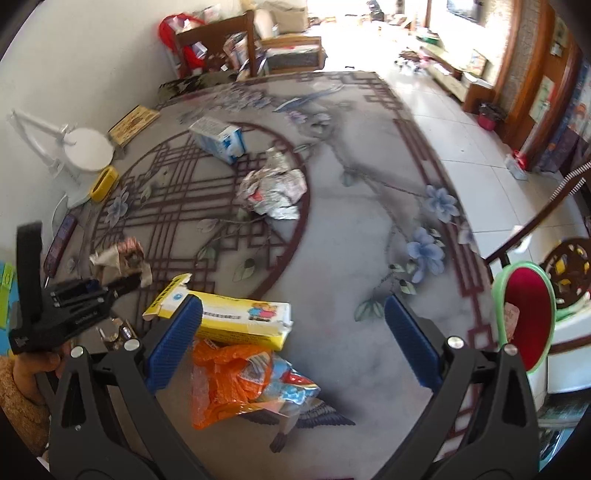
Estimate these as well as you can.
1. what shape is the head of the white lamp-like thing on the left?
round and flat, like a disc
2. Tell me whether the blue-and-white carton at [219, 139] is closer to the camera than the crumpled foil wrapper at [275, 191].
No.
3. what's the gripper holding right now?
nothing, it's open and empty
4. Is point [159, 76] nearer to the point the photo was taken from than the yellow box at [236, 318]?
No.
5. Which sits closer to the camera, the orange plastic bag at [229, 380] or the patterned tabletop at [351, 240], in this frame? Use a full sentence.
The nearer to the camera, of the orange plastic bag at [229, 380] and the patterned tabletop at [351, 240], is the orange plastic bag.
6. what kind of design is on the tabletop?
it has blue flowers on branches, birds and a dark red lattice pattern.
